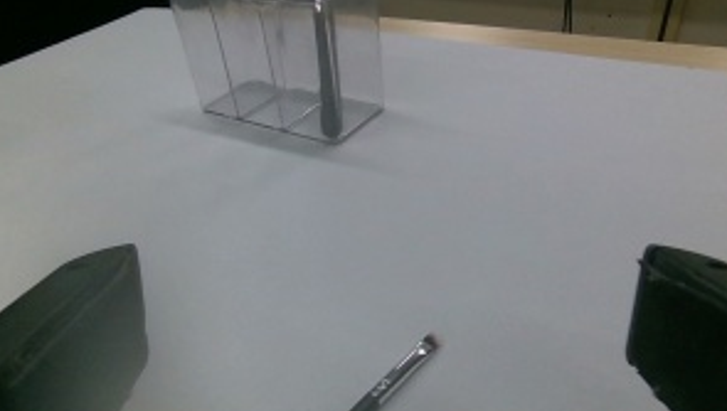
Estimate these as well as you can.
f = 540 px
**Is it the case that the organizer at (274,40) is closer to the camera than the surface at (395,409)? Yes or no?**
no

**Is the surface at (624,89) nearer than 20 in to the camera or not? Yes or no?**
yes

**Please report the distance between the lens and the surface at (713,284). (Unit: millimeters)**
I'd say 79 mm.

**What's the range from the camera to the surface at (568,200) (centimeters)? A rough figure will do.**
Estimated at 26 cm.

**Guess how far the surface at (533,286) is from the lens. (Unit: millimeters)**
Estimated at 219 mm.

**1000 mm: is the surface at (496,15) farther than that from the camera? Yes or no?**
yes

